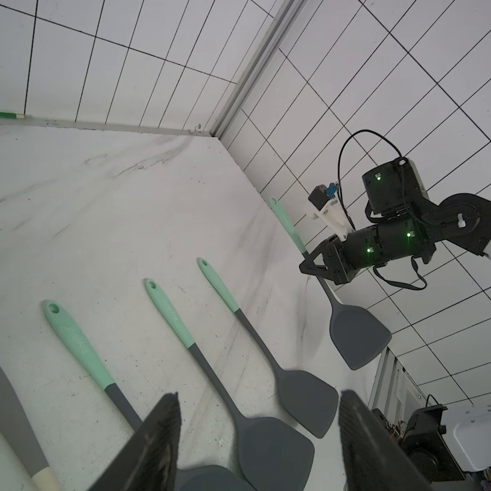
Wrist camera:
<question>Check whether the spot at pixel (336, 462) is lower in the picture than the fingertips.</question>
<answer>Yes.</answer>
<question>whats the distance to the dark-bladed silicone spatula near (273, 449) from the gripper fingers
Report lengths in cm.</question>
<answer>The fingertips are 33.0 centimeters from the dark-bladed silicone spatula near (273, 449).</answer>
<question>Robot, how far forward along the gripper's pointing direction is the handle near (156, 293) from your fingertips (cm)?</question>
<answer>25.5 centimeters in the pointing direction.</answer>
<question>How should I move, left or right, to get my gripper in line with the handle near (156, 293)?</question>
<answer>The handle near (156, 293)? left.</answer>
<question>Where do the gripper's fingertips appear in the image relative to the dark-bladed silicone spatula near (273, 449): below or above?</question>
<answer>In the image, the gripper's fingertips are above the dark-bladed silicone spatula near (273, 449).</answer>
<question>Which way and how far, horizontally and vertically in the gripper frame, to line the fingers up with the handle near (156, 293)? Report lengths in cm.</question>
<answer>To line the gripper up with the handle near (156, 293) in its own frame, it should move 13.9 centimeters to the left and 14.3 centimeters down.</answer>
